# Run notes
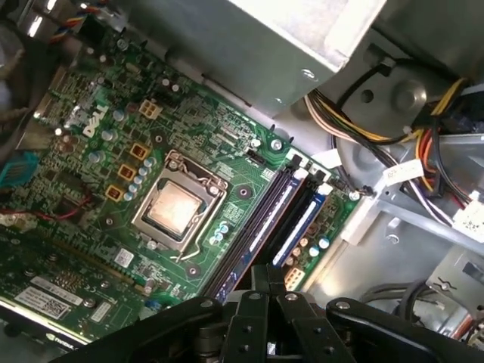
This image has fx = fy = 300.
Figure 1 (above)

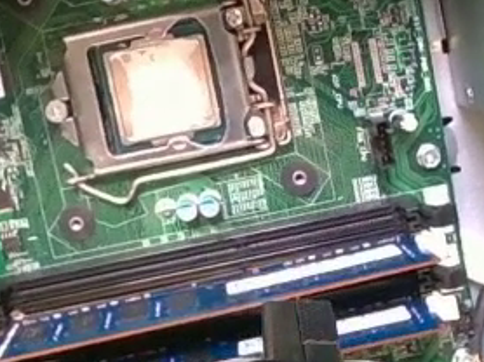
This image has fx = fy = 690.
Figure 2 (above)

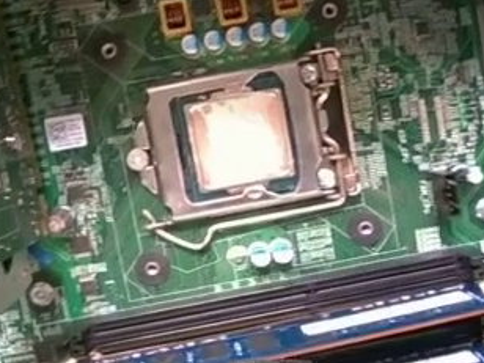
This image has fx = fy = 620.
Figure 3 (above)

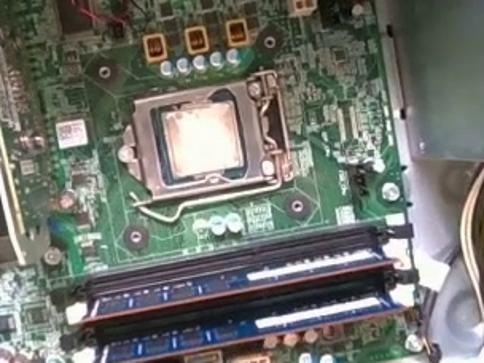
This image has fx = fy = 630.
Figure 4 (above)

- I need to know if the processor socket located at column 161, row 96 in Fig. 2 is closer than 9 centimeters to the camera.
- No
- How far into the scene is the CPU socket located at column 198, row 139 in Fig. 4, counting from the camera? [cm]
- Approximately 27.9 centimeters
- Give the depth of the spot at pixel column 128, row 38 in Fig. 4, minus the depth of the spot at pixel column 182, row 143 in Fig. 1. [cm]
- 5.5 centimeters
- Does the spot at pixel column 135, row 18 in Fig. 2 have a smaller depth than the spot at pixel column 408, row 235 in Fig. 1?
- Yes
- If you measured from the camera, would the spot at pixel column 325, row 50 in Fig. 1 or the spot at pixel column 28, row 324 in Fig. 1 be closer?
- The spot at pixel column 325, row 50 in Fig. 1
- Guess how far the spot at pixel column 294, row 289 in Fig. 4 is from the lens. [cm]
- Approximately 28.2 centimeters
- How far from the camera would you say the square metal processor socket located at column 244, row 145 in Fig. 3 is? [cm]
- Approximately 20.7 centimeters
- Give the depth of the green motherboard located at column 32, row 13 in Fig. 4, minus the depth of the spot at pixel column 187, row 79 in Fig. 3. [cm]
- 6.5 centimeters
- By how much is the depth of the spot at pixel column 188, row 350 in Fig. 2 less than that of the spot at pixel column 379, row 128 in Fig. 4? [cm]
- 7.7 centimeters
